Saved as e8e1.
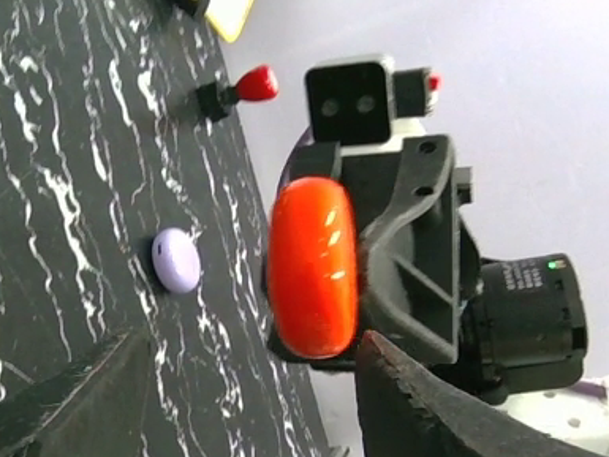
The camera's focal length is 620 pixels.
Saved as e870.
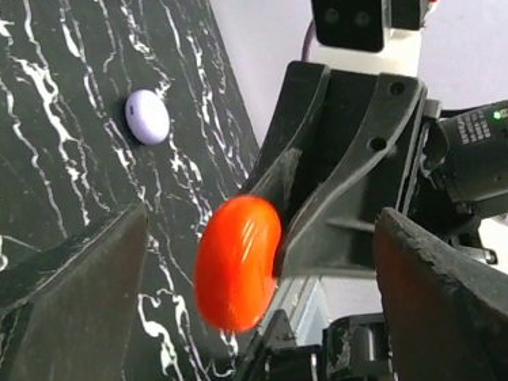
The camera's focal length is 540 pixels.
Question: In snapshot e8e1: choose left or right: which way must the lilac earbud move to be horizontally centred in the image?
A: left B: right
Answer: B

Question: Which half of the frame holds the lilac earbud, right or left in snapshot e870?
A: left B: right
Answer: A

